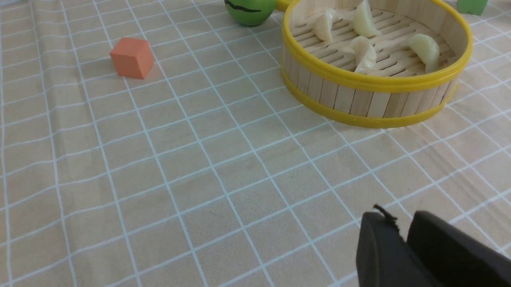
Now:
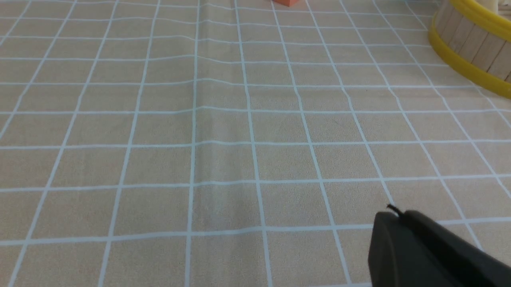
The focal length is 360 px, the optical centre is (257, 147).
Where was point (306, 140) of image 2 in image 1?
[188, 248]
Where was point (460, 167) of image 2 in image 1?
[326, 223]
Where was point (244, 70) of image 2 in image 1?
[112, 182]
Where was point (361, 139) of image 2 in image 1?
[238, 225]
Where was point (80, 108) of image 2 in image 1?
out of view
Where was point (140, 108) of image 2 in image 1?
[14, 276]
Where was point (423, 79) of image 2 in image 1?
[282, 130]
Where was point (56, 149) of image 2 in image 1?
out of view
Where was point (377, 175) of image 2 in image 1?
[257, 263]
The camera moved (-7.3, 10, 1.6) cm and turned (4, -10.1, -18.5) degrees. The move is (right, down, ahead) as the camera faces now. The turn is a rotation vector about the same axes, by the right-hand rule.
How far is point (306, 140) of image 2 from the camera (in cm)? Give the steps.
In image 1: (188, 248)
Lens distortion: small
Corrected for the turn = (188, 248) rotated by (-4, 10.1, 18.5) degrees = (218, 255)
Disparity in y = 255 − 140 = 115 px
Pixels from centre = 255 − 147 = 108 px
Depth = (focal length × move down − pixels from centre × move ahead) ÷ disparity = (360 × 10 − 108 × 1.6) ÷ 115 = (3600 − 172.8) ÷ 115 = 3427.2 ÷ 115 = 29.8 cm
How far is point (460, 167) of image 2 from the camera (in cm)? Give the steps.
In image 1: (326, 223)
Lens distortion: small
Corrected for the turn = (326, 223) rotated by (-4, 10.1, 18.5) degrees = (361, 283)
Disparity in y = 283 − 167 = 116 px
Pixels from centre = 283 − 147 = 136 px
Depth = (focal length × move down − pixels from centre × move ahead) ÷ disparity = (360 × 10 − 136 × 1.6) ÷ 116 = (3600 − 217.6) ÷ 116 = 3382.4 ÷ 116 = 29.2 cm
